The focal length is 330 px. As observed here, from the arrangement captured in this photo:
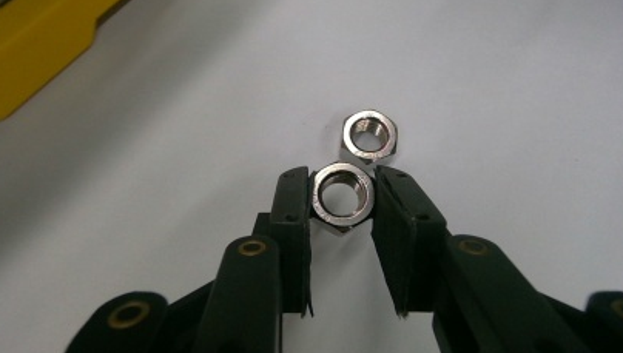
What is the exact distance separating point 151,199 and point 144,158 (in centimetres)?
1.8

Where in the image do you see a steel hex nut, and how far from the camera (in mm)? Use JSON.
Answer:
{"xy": [343, 196], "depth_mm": 118}

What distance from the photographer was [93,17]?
0.141m

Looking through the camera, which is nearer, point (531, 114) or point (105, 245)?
point (105, 245)

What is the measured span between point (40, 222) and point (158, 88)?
6.9cm

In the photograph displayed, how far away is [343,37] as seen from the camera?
0.153 m

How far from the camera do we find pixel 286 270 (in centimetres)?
7.6

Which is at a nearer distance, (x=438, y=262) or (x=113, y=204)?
(x=438, y=262)

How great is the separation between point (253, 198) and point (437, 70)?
9.7 centimetres

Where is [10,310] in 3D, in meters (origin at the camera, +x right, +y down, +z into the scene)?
(-0.104, 0.046, 0.113)

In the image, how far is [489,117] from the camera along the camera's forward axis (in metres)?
0.140

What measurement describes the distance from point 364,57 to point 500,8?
73 millimetres

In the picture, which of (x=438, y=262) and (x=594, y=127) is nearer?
(x=438, y=262)

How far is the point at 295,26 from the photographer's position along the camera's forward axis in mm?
154

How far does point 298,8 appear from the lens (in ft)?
0.519

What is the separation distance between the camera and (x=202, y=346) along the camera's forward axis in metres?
0.047

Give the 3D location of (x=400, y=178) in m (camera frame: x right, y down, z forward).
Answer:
(0.025, 0.000, 0.094)

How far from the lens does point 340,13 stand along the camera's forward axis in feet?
0.517
